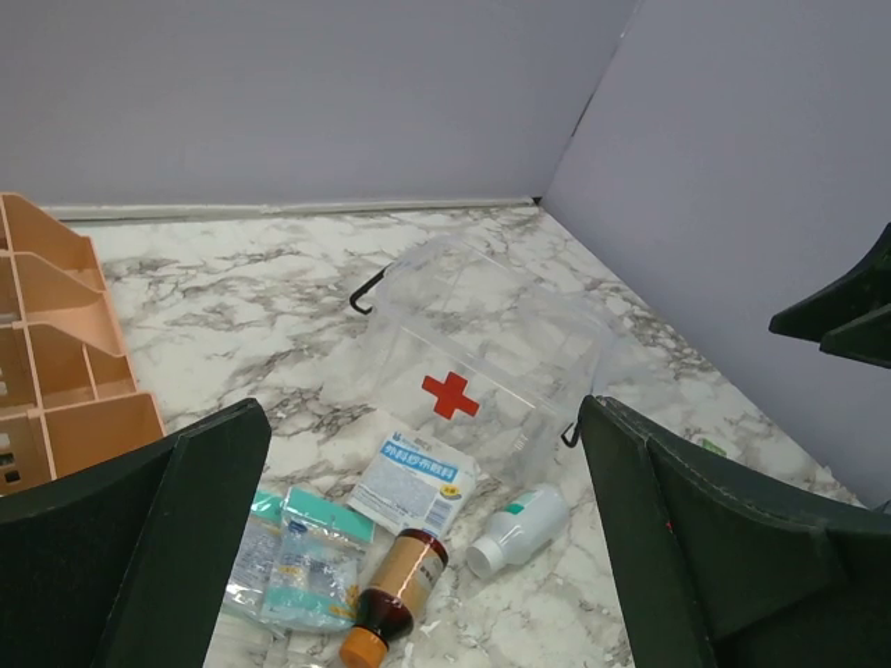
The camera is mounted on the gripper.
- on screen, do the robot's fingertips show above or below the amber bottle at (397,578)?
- above
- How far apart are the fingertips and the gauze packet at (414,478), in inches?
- 13.8 in
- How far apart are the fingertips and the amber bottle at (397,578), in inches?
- 11.0 in
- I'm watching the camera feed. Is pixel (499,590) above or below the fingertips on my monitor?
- below
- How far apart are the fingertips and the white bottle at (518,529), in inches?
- 13.3 in
